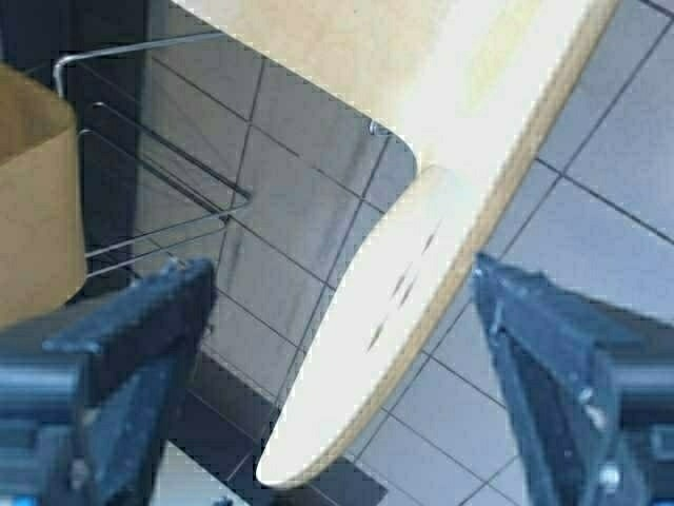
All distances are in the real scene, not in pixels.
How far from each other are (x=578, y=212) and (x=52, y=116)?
2.677 feet

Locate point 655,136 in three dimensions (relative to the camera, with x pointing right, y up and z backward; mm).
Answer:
(422, 146, -984)

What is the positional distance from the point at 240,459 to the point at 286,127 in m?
1.211

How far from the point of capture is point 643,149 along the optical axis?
100.2cm

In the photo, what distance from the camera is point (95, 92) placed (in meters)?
1.495

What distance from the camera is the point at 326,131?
1.256 m

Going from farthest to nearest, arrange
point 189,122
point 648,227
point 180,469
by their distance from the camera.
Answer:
point 180,469
point 189,122
point 648,227

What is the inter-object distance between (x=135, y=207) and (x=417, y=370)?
2.608 ft

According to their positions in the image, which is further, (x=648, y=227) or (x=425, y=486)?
(x=425, y=486)

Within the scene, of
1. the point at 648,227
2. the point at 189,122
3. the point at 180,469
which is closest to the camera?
the point at 648,227

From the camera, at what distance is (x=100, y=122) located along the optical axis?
1553 mm

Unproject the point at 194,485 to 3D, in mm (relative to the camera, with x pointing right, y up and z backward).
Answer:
(-508, -739, -2000)

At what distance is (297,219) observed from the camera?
4.703 ft

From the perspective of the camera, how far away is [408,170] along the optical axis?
1.222 metres

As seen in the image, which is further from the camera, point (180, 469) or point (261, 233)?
point (180, 469)

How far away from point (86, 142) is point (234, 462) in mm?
1056

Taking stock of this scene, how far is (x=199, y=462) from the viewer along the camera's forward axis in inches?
80.22

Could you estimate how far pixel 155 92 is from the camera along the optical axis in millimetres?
1409

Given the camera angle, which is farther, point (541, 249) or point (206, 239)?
point (206, 239)

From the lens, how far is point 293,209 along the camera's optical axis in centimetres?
142.0

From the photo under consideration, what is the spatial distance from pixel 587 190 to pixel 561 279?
0.630ft

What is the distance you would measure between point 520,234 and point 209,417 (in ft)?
4.348

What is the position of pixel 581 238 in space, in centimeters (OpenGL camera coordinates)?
(36.2, -0.4, -113.7)
